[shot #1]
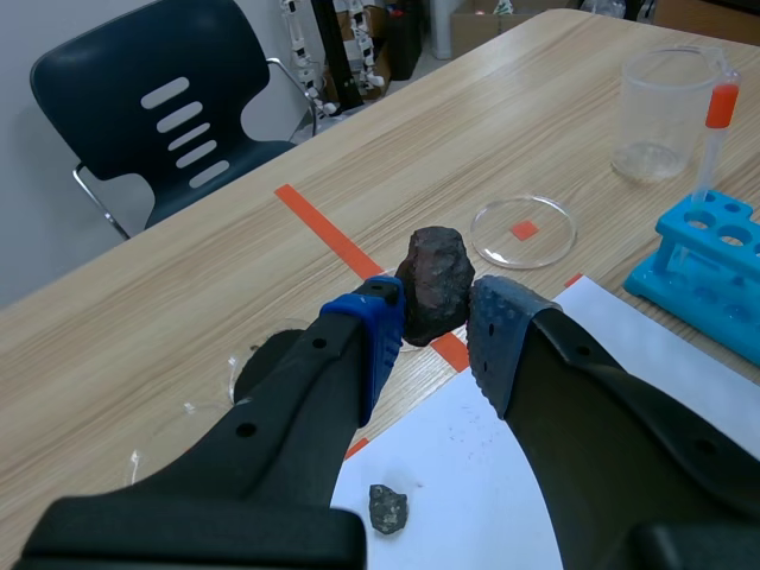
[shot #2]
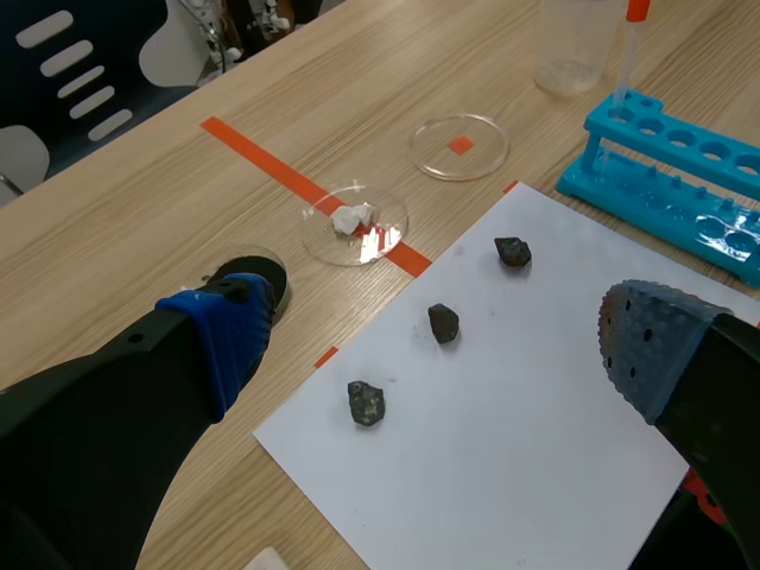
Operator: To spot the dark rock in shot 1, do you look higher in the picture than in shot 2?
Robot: no
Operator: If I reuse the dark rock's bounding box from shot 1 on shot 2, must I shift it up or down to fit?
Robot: up
